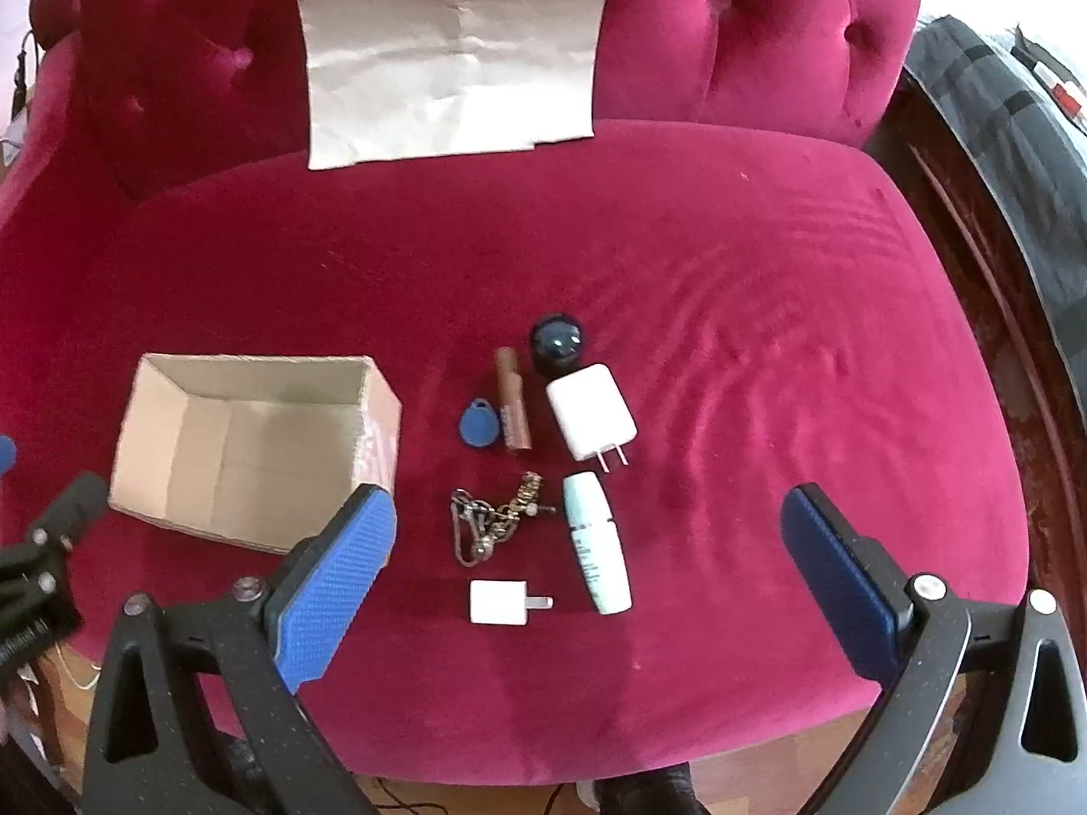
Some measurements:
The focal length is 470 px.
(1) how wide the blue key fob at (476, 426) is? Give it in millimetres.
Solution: 32mm
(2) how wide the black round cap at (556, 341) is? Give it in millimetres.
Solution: 36mm
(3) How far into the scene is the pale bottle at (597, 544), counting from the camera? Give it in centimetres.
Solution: 26cm
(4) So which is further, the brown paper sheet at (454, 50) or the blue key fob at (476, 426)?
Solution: the brown paper sheet
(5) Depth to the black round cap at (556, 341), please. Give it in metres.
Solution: 0.31m
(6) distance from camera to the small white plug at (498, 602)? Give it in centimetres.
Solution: 24cm
